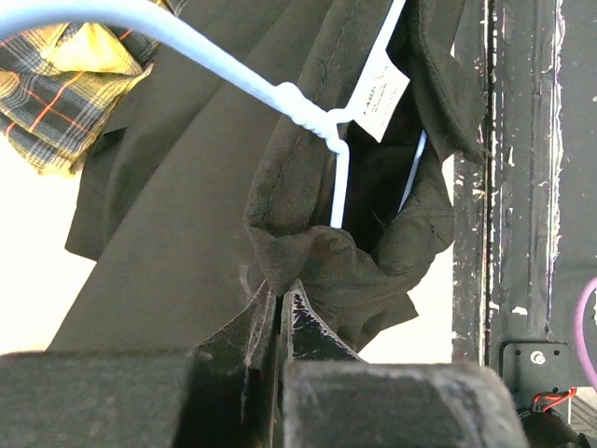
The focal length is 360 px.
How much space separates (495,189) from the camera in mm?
380

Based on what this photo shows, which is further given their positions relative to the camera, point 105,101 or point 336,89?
point 105,101

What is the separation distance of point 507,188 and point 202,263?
1.055ft

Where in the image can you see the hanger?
(303, 105)

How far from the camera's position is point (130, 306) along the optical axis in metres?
0.231

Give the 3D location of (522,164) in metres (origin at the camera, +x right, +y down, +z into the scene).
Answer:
(0.230, -0.065, 0.376)

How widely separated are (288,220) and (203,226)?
12.4cm

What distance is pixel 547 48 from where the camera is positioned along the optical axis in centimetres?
36.7

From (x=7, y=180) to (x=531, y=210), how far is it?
559mm

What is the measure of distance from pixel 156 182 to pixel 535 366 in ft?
1.350

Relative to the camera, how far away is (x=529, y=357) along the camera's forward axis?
379mm

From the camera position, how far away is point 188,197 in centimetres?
24.4

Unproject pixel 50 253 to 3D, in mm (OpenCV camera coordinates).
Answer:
(-274, 28, 390)

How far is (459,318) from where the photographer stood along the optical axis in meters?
0.398

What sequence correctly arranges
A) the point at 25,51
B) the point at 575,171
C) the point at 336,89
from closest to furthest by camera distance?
the point at 336,89, the point at 25,51, the point at 575,171

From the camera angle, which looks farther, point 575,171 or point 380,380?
point 575,171

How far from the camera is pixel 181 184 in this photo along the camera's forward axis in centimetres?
24.8

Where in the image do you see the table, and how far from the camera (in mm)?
(28, 280), 392 mm

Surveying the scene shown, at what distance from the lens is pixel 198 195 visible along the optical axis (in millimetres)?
243
